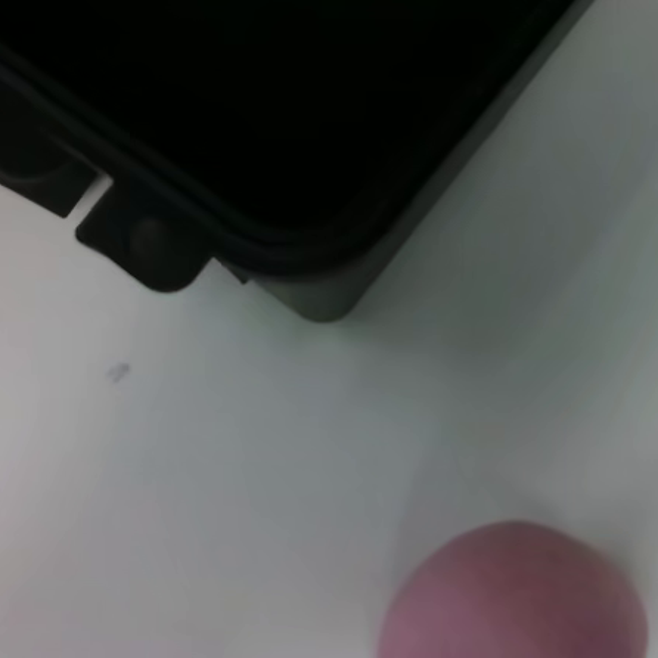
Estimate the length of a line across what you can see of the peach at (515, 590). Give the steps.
Real span ≈ 5.4 cm
Edge pixels: (400, 590), (635, 590)
Span in the image = 635 - 400 = 235 px
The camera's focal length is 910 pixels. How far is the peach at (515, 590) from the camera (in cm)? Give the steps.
Depth = focal length · real span / span in the image = 910 · 5.4 / 235 = 20.9 cm
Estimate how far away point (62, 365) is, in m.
0.240
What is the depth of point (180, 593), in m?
0.229
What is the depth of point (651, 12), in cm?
24.2
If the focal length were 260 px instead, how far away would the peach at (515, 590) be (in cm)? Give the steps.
Depth = focal length · real span / span in the image = 260 · 5.4 / 235 = 6.0 cm
